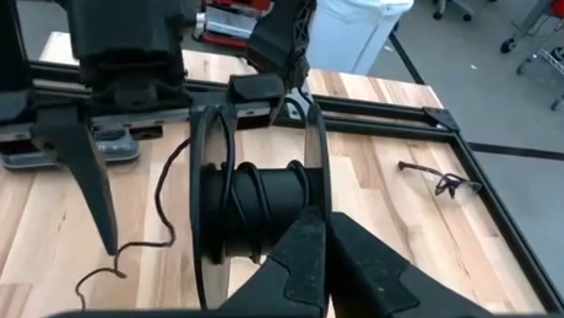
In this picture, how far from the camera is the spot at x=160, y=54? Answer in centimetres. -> 20.8
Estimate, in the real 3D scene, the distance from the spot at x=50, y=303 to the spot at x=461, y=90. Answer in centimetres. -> 265.4
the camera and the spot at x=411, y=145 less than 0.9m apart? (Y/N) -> Y.
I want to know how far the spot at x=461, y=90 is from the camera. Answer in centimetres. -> 256.4
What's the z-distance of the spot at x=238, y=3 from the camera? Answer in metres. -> 2.051
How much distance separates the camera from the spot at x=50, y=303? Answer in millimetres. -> 392
